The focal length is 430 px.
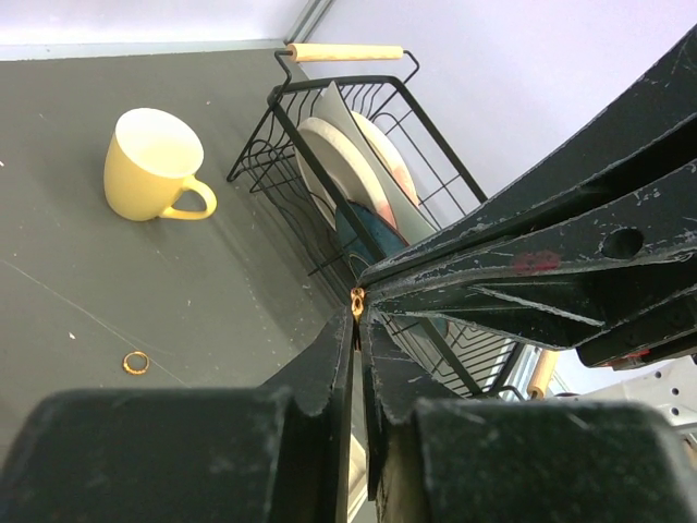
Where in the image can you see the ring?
[357,303]

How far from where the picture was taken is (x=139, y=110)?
408 mm

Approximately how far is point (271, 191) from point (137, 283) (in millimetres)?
241

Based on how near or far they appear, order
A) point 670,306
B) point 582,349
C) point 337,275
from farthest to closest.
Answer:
point 337,275
point 582,349
point 670,306

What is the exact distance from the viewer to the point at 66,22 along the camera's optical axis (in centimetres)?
50.3

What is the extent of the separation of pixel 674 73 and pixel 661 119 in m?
0.01

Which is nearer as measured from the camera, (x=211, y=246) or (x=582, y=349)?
(x=582, y=349)

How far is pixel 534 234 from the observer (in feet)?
0.39

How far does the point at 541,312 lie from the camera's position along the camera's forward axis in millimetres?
156

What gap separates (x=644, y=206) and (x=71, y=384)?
1.390 feet

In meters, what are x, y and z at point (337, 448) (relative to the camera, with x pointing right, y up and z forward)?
(-0.002, -0.027, 0.061)

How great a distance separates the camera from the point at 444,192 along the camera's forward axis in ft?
2.68

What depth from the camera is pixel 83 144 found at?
1.535ft

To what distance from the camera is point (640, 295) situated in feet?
0.41

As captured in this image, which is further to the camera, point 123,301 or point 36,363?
point 123,301

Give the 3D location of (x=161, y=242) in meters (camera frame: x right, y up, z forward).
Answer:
(-0.215, 0.022, 0.473)

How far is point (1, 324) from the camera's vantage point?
35.1 centimetres

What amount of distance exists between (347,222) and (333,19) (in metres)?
0.53
